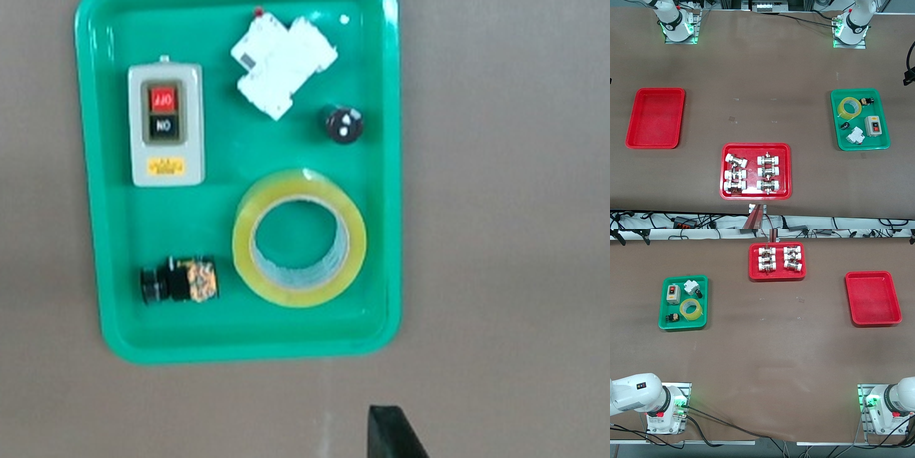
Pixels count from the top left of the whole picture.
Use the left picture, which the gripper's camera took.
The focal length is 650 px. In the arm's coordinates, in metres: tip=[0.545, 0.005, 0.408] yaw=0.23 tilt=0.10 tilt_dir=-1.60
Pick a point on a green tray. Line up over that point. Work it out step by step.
Green tray: pixel (109, 321)
Spot straight below the gripper: (221, 159)
Gap right in the picture ≈ -0.100 m
Gap up in the picture ≈ -0.139 m
Picture right, in the arm's axes = (cos(yaw), sin(yaw)) = (cos(0.23), sin(0.23)) = (0.974, 0.228)
Picture up, in the arm's axes = (-sin(yaw), cos(yaw)) = (-0.228, 0.974)
Move = gap right * picture right + gap up * picture up = -0.100 * (0.974, 0.228) + (-0.139) * (-0.228, 0.974) = (-0.066, -0.158) m
Target = tip + move = (0.545, 0.005) + (-0.066, -0.158) = (0.479, -0.153) m
Distance to move = sqrt((-0.066)^2 + (-0.158)^2) = 0.171 m
Already lined up (within 0.02 m)? 0.171 >= 0.02, so no
